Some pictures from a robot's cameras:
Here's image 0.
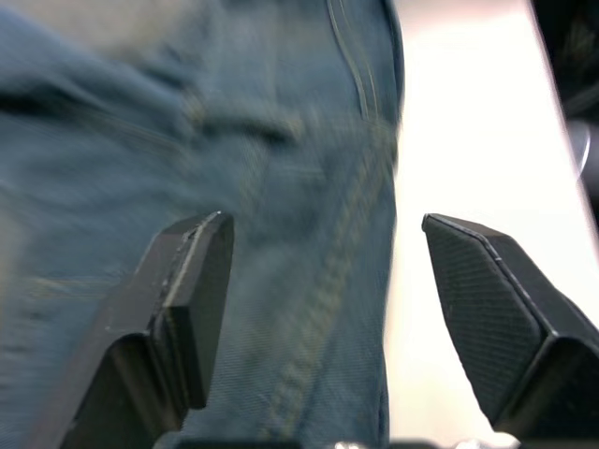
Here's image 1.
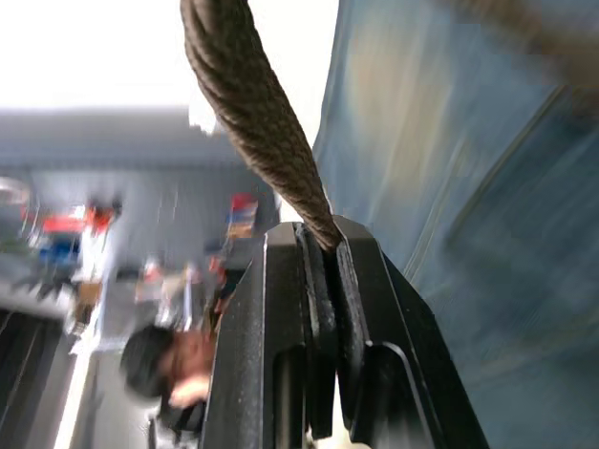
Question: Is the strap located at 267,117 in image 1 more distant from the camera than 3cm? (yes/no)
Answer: Yes.

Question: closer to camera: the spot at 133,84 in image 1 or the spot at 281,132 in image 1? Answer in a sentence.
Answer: When the spot at 133,84 in image 1 and the spot at 281,132 in image 1 are compared by distance to the camera, the closer is the spot at 281,132 in image 1.

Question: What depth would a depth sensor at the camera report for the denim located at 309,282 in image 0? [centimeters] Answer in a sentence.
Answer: Seen from the camera, the denim located at 309,282 in image 0 lies at a depth of 16.3cm.

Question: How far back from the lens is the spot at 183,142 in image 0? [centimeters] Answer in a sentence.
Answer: The picture puts the spot at 183,142 in image 0 at a depth of 19.0cm.

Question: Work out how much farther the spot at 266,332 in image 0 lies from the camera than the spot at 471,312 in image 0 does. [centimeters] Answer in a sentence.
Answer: The camera's distance to the spot at 266,332 in image 0 is greater than its distance to the spot at 471,312 in image 0 by 8.0cm.

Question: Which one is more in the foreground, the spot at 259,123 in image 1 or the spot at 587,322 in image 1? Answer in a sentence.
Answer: Of the spot at 587,322 in image 1 and the spot at 259,123 in image 1, the one nearer the lens is the spot at 259,123 in image 1.

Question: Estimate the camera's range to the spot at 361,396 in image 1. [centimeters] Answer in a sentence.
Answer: Relative to the camera, the spot at 361,396 in image 1 sits at a depth of 6.2cm.

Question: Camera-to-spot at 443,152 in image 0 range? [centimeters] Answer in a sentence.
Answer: The scene depth at the spot at 443,152 in image 0 is 20.0cm.

